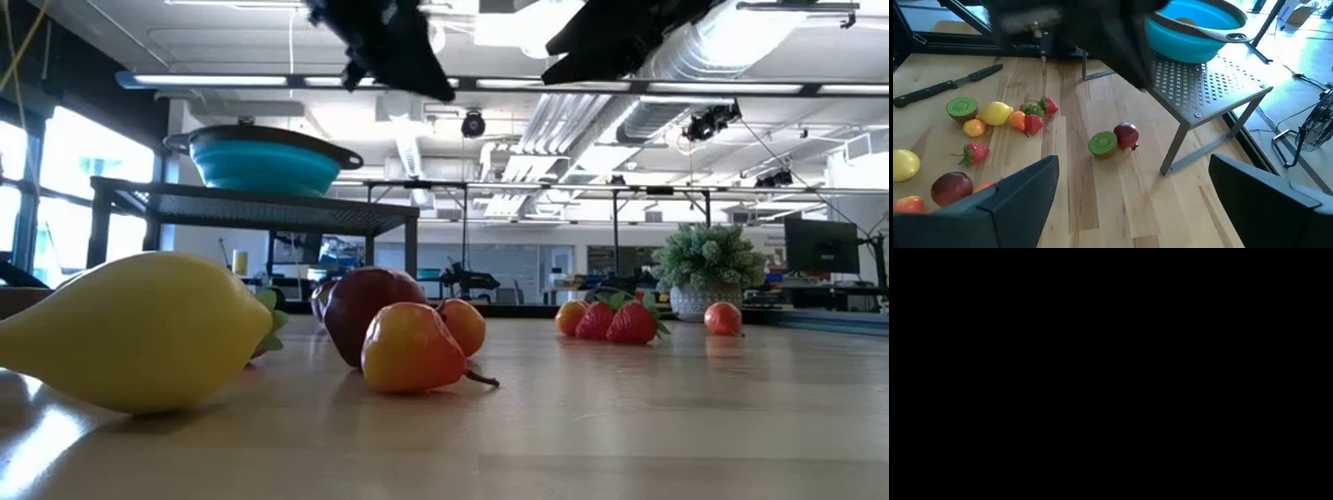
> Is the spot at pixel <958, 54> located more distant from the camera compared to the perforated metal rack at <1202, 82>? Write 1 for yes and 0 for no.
1
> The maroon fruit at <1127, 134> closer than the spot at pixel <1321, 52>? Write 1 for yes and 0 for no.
1
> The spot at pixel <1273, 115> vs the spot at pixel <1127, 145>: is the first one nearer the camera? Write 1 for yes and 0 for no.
0
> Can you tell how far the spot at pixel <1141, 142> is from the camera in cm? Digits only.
43.8
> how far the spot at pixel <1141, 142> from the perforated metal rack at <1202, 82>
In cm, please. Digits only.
15.6
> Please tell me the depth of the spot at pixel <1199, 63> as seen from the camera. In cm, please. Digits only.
38.7
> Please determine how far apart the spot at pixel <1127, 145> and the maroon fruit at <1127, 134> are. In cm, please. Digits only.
2.1
